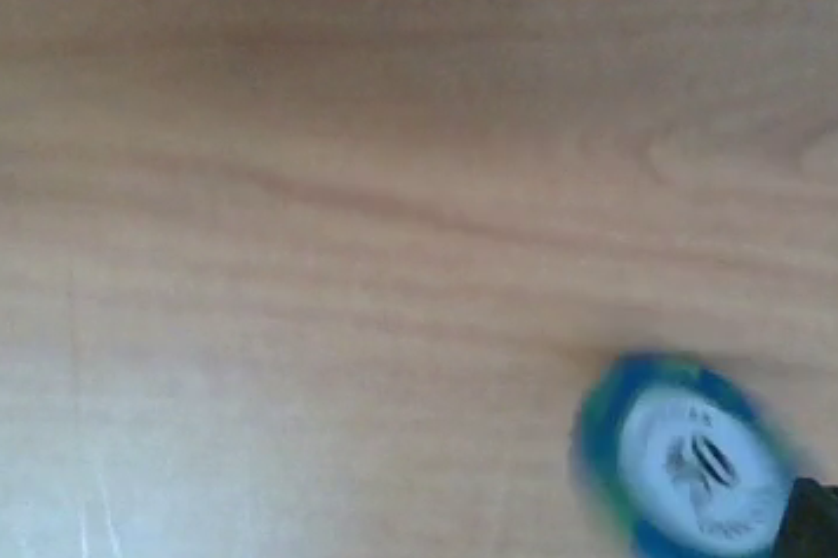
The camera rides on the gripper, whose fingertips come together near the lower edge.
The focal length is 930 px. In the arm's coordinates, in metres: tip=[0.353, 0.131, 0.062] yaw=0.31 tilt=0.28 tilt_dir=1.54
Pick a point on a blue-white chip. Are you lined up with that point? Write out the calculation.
Blue-white chip: pixel (679, 455)
Spot straight below the gripper: (318, 361)
Error right in the image ≈ 0.061 m
Error up in the image ≈ -0.019 m
Image right, in the arm's axes = (cos(yaw), sin(yaw)) = (cos(0.31), sin(0.31)) = (0.952, 0.305)
Image up, in the arm's axes = (-sin(yaw), cos(yaw)) = (-0.305, 0.952)
Move = error right * image right + error up * image up = 0.061 * (0.952, 0.305) + (-0.019) * (-0.305, 0.952) = (0.064, 0.001) m
Target = tip + move = (0.353, 0.131) + (0.064, 0.001) = (0.417, 0.132) m
Distance to move = sqrt(0.064^2 + 0.001^2) = 0.064 m
Lined up (within 0.02 m)? 0.064 >= 0.02, so no
